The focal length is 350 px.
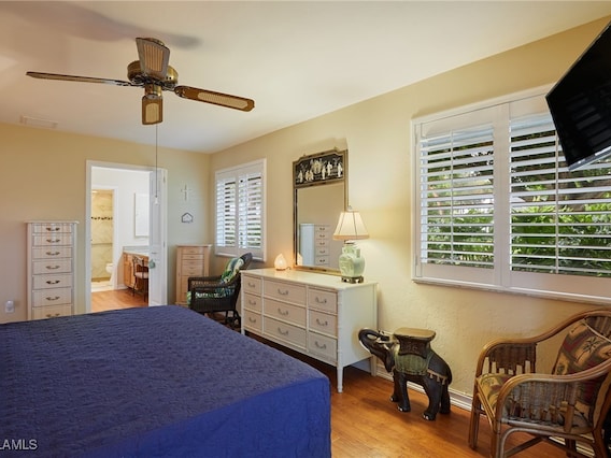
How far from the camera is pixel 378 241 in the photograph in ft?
10.5

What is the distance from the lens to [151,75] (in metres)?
2.01

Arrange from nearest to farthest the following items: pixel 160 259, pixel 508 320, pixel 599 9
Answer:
pixel 599 9
pixel 508 320
pixel 160 259

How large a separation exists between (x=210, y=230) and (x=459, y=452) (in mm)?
4593

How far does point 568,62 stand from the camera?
215 centimetres

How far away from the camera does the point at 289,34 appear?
7.21ft

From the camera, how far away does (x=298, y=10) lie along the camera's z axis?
1.95 m

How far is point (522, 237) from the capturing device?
231cm

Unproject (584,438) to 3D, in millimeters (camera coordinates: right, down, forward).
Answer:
(1329, 996, 1668)

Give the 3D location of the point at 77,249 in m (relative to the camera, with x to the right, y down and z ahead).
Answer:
(-2.95, 0.27, 4.58)

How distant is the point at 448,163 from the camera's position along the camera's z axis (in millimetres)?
2691

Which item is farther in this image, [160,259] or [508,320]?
[160,259]

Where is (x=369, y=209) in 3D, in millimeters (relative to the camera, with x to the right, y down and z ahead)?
(596, -185, 3272)

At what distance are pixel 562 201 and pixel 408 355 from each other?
1.41 m

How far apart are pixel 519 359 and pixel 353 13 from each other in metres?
2.24

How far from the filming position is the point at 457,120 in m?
2.65

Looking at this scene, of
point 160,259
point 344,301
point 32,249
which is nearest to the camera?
point 344,301

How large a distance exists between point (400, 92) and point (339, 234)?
1.34 metres

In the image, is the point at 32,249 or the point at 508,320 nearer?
the point at 508,320

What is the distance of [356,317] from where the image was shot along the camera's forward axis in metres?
2.98

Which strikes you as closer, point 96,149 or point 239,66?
point 239,66

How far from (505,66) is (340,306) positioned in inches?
83.0

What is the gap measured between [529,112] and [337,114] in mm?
1763
